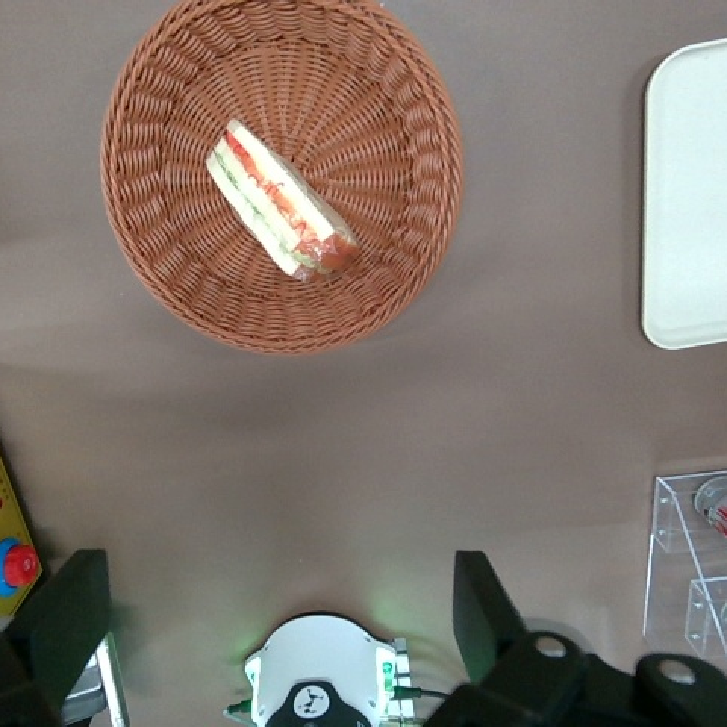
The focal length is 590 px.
What lateral and vertical jog brings the TCP onto the line toward the basket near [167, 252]? Measure in cm. -> 13 centimetres left; 10 centimetres up
lateral/vertical alignment correction for the sandwich
Measure in cm. -> 3 centimetres left; 13 centimetres up
How far must the jaws travel forward to reach the level of the basket? Measure in cm. -> 38 centimetres
How much approach distance remains between the fingertips and the sandwich? Measure in cm. -> 30 centimetres
